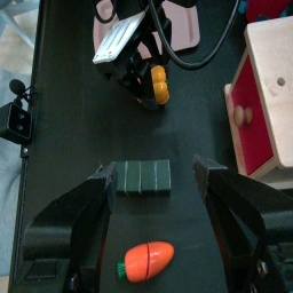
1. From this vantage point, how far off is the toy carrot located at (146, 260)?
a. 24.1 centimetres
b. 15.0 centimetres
a
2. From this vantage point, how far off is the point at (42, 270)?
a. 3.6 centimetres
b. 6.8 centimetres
b
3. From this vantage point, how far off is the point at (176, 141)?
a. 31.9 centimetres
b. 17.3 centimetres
a
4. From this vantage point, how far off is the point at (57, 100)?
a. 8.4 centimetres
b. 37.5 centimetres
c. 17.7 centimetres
b
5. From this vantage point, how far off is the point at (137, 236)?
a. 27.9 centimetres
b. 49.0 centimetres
a
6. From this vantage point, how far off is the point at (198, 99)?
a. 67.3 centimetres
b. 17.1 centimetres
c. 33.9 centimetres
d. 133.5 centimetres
c
